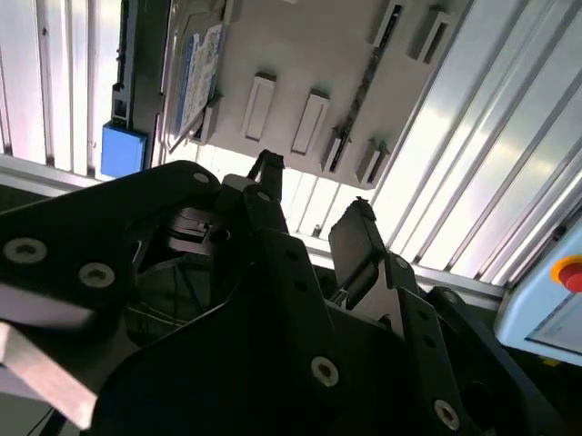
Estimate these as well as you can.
The depth of the spot at pixel (117, 118) is 172 millimeters.
Between the spot at pixel (52, 216) and the spot at pixel (510, 40), the one more in the foreground is the spot at pixel (52, 216).
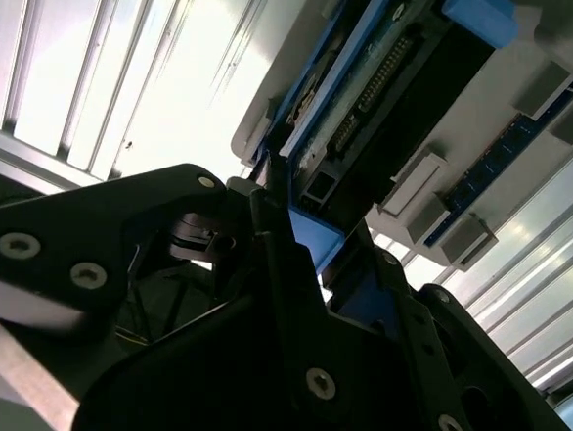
The depth of the spot at pixel (132, 50) is 250 millimeters.
Between the spot at pixel (514, 341) and the spot at pixel (330, 105), the one more in the foreground is the spot at pixel (330, 105).
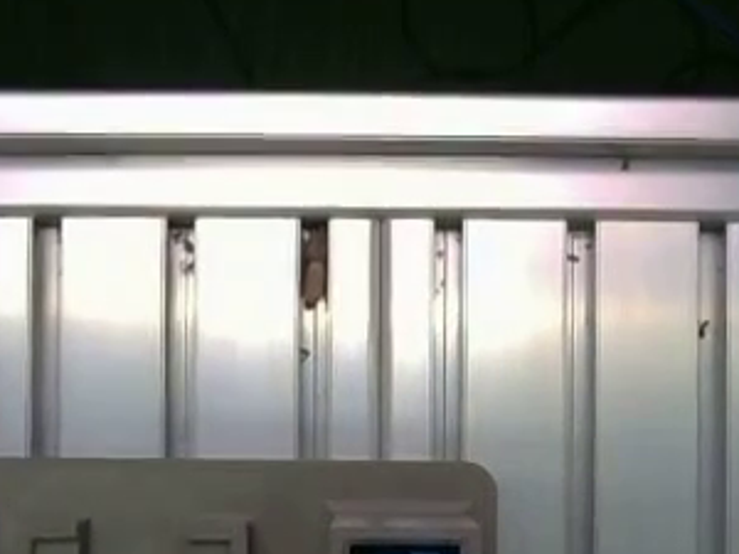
The depth of the spot at pixel (506, 451) is 288 millimeters.
Between the spot at pixel (309, 30) and the spot at pixel (639, 254), the one more in the foreground is the spot at pixel (639, 254).
